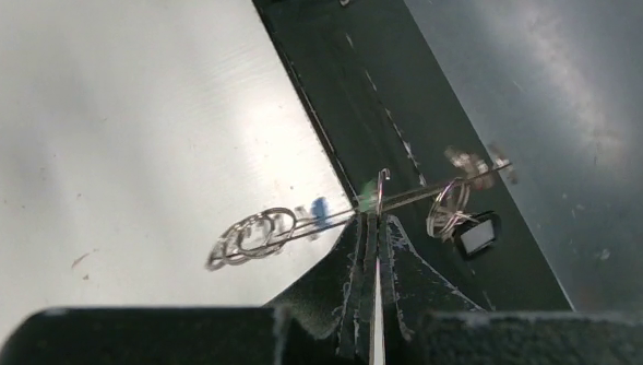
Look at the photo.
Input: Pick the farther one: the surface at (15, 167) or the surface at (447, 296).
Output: The surface at (15, 167)
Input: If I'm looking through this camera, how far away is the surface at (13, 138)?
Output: 472 mm
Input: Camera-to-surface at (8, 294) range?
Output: 448 mm
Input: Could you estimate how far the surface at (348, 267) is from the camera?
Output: 99 mm
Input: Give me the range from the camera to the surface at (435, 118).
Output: 438 mm
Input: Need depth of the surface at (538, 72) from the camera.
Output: 437 mm
